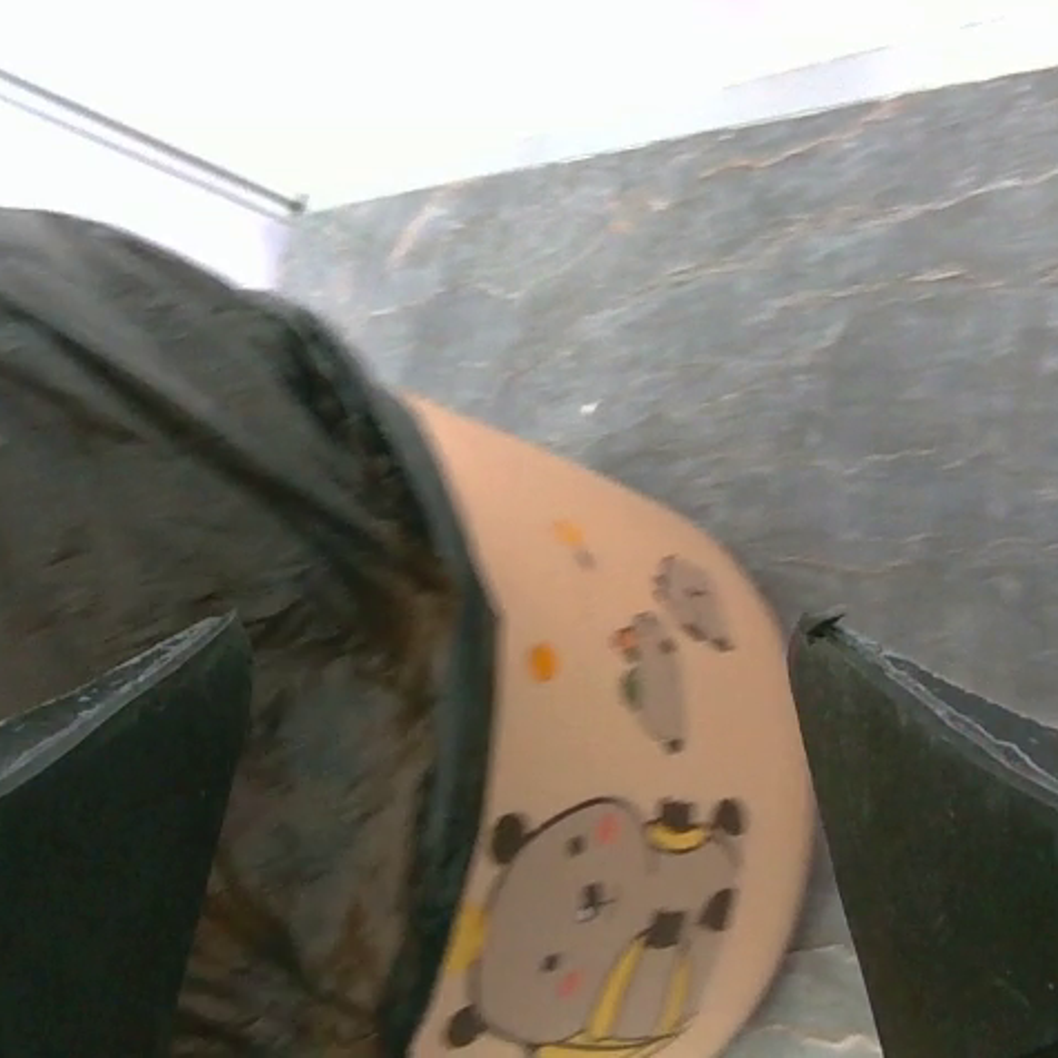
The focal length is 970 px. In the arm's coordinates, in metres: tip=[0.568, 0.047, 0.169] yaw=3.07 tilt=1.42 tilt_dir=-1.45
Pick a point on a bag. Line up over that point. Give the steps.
Bag: pixel (83, 455)
Spot straight below the gripper: (517, 635)
Error right in the picture: about -0.031 m
Error up in the picture: about 0.025 m
Picture right, in the arm's axes = (cos(yaw), sin(yaw)) = (cos(3.07), sin(3.07)) = (-0.997, 0.072)
Picture up, in the arm's axes = (-sin(yaw), cos(yaw)) = (-0.072, -0.997)
Move = error right * picture right + error up * picture up = -0.031 * (-0.997, 0.072) + 0.025 * (-0.072, -0.997) = (0.029, -0.027) m
Goal = tip + move = (0.568, 0.047) + (0.029, -0.027) = (0.597, 0.020) m
Distance to move = sqrt(0.029^2 + (-0.027)^2) = 0.040 m
Lined up to begin with (within 0.02 m)? 0.040 >= 0.02, so no
